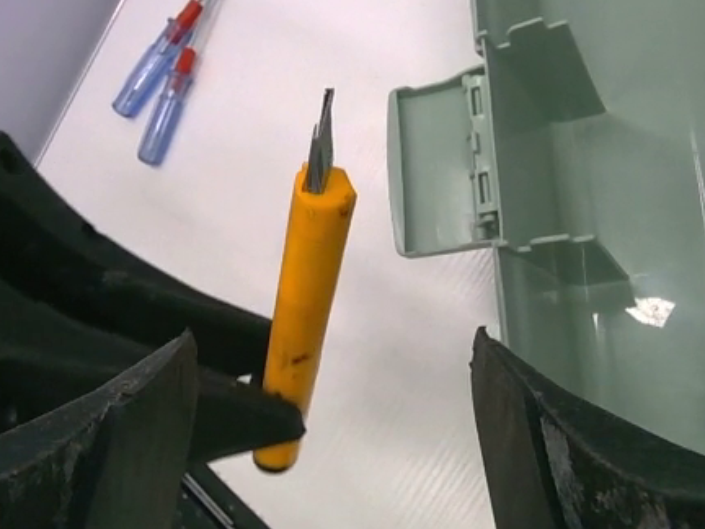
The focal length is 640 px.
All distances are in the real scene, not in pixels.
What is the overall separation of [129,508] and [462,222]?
0.224 meters

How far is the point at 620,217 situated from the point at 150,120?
38.9 centimetres

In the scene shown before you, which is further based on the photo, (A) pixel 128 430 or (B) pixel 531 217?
(B) pixel 531 217

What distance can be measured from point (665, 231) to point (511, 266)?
116mm

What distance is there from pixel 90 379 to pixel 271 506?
295 mm

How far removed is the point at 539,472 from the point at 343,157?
37.9 cm

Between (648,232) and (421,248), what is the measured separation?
132 mm

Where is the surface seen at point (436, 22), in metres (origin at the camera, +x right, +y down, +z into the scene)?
(0.058, -0.167, 0.442)

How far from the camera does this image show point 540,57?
311 mm

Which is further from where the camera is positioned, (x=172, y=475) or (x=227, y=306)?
(x=227, y=306)

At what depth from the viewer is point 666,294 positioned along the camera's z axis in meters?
0.333

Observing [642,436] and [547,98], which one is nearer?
[642,436]

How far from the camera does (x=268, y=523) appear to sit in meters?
0.427

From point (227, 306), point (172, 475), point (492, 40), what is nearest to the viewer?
point (172, 475)

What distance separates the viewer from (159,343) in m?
0.210

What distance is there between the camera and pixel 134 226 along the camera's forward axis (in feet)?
1.800

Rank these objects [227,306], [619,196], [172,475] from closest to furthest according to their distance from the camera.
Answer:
1. [172,475]
2. [227,306]
3. [619,196]

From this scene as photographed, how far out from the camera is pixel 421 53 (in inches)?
17.41

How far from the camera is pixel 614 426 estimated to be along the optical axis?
92mm

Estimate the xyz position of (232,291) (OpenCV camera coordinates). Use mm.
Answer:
(-90, 20, 481)

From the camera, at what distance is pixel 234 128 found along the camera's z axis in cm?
51.5

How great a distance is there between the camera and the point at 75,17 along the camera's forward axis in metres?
0.655

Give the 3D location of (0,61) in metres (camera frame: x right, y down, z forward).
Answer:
(-0.342, -0.198, 0.623)
